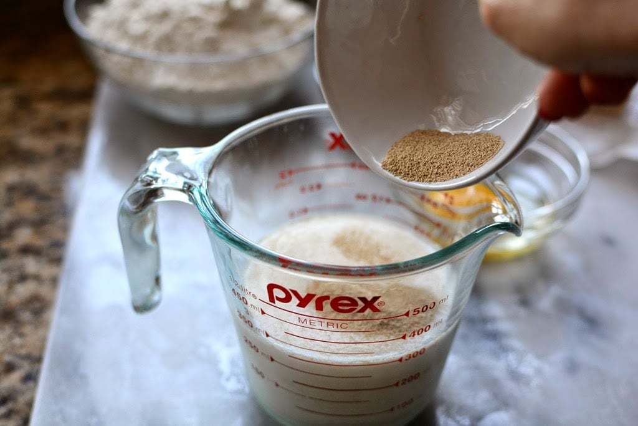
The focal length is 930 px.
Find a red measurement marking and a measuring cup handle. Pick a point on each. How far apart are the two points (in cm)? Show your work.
Red measurement marking: pixel (331, 319), depth ~ 33.0 cm
Measuring cup handle: pixel (142, 216), depth ~ 36.6 cm
Difference in the image plane ~ 8.3 cm
Depth difference = 36.6 - 33.0 = 3.6 cm
Total distance = sqrt(difference in the image plane**2 + depth difference**2) = sqrt(8.3**2 + 3.6**2) = 9.0 cm
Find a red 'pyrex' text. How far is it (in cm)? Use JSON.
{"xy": [322, 300], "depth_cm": 32.4}
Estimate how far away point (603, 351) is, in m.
0.426
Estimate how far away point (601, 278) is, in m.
0.463
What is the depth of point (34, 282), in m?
0.484
